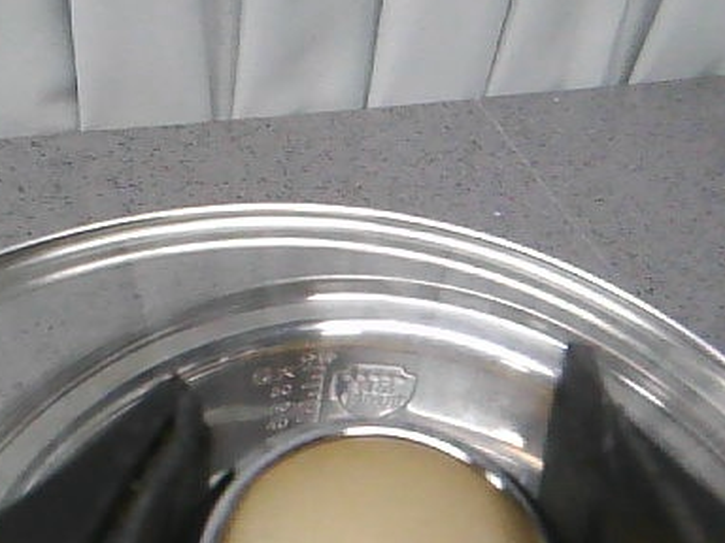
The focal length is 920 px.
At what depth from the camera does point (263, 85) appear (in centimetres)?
59.7

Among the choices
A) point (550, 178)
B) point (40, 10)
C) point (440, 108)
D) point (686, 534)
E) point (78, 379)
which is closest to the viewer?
point (686, 534)

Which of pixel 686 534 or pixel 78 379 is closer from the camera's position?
pixel 686 534

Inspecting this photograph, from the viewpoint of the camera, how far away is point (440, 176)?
58.6 cm

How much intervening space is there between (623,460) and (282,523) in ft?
0.123

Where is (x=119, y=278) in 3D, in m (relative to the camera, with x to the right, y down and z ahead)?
(-0.050, 0.001, 0.193)

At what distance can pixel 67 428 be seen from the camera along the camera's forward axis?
7.15 inches

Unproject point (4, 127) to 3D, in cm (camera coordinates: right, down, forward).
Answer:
(-20.9, -8.5, 55.2)

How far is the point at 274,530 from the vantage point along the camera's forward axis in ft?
0.331

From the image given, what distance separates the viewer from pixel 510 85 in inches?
26.45

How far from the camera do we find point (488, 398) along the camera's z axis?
0.186 m

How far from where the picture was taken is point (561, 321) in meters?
0.188

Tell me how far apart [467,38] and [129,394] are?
1.614 feet

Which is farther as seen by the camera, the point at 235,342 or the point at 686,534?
the point at 235,342

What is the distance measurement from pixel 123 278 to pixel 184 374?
0.024 m

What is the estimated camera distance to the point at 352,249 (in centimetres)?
19.4

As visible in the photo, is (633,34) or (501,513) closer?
(501,513)

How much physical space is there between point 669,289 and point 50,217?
0.349 metres

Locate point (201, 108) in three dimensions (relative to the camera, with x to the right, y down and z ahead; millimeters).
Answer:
(-102, -104, 591)

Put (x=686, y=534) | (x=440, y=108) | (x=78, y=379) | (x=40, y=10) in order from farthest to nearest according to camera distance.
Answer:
(x=440, y=108)
(x=40, y=10)
(x=78, y=379)
(x=686, y=534)

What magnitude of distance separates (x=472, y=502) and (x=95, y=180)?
470 mm

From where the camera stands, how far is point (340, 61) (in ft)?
2.012

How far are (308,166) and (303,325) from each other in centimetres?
39.1
